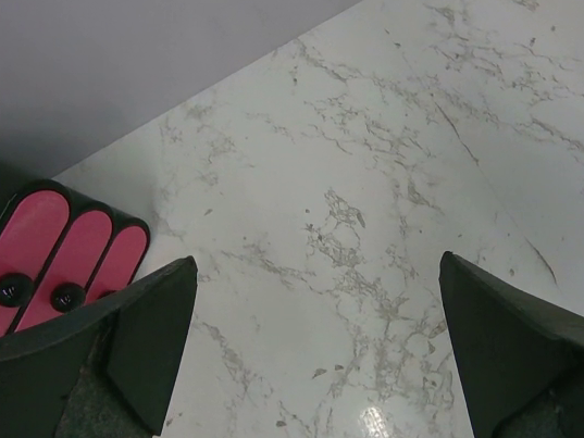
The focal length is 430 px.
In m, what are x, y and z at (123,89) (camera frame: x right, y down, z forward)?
(-0.208, -0.160, 0.537)

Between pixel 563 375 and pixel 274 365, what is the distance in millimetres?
396

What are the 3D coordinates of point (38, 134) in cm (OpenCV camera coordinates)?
(-31.8, -10.7, 55.2)

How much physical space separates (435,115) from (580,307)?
239 millimetres

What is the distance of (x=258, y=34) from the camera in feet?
1.752

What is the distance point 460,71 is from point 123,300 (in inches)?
18.49

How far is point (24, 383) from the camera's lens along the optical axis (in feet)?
0.222

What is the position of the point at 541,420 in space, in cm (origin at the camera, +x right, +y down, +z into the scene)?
(4.9, 3.9, 8.0)

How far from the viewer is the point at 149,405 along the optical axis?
114mm

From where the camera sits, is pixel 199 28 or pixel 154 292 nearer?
pixel 154 292

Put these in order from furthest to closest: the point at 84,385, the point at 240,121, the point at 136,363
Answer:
the point at 240,121
the point at 136,363
the point at 84,385

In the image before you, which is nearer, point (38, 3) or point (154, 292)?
point (154, 292)

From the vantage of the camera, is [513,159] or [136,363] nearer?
[136,363]

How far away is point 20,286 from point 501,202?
45.1 cm

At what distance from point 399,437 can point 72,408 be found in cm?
37.3

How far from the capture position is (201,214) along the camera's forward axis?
0.525m

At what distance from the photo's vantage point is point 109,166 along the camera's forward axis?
596 mm

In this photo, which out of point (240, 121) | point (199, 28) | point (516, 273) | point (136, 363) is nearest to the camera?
point (136, 363)

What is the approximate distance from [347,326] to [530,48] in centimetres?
36.3

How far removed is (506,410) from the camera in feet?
0.313

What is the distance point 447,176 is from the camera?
1.440ft

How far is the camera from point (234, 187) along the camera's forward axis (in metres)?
0.521

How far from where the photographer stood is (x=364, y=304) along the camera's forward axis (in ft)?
1.408
